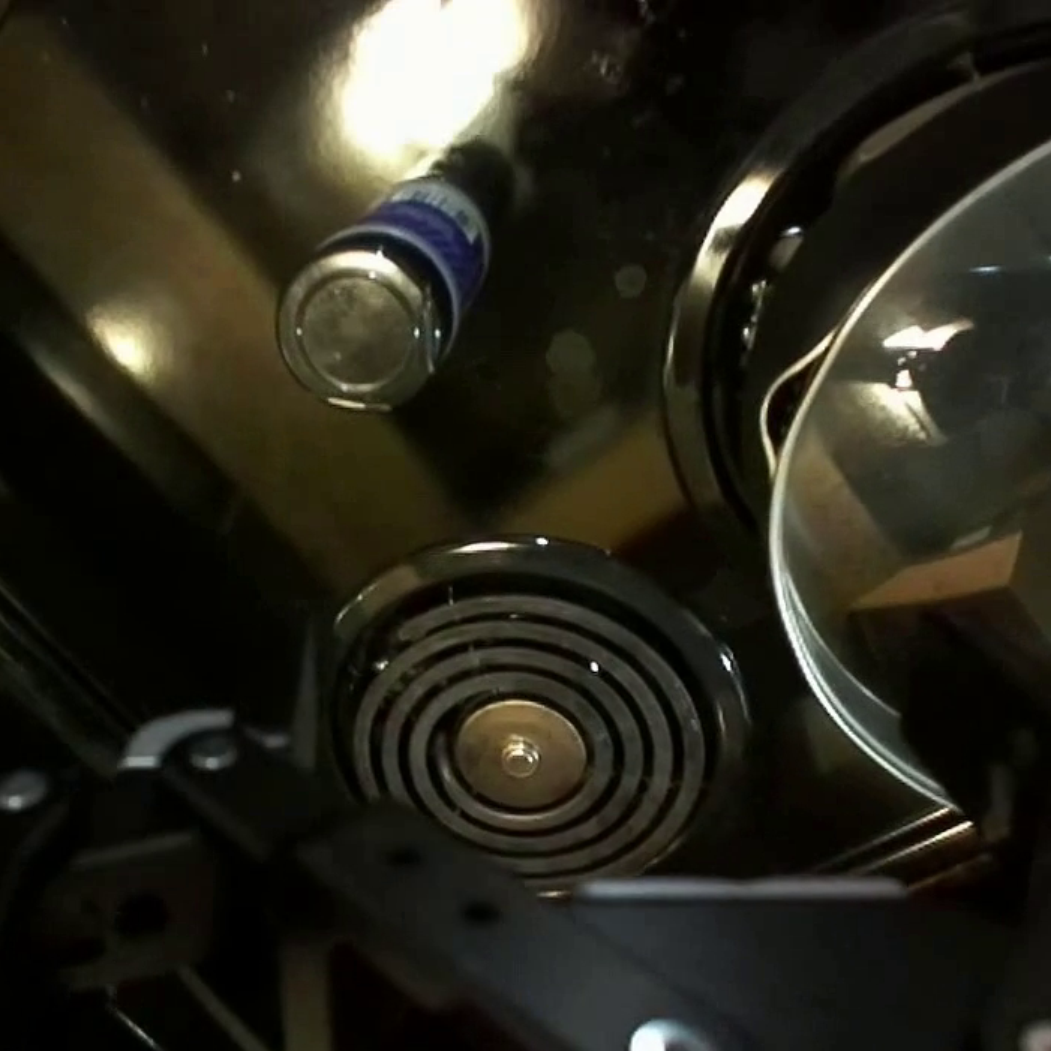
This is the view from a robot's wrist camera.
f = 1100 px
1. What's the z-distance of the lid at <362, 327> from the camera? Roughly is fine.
It's 28 centimeters away.
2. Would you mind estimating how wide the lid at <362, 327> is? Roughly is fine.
Maybe 4 centimeters.
